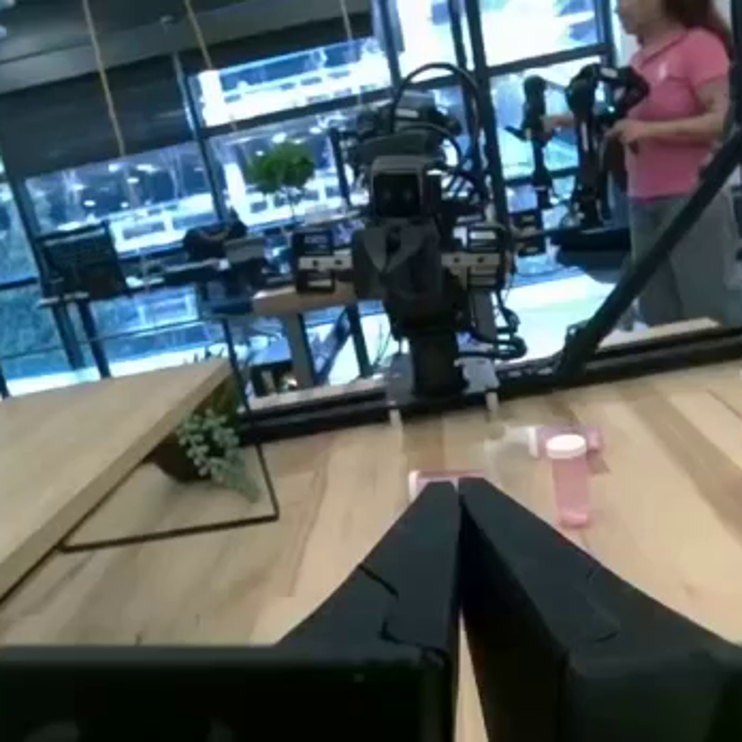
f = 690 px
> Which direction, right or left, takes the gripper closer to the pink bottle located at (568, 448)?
right
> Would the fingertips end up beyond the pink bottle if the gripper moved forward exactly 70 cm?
Yes.
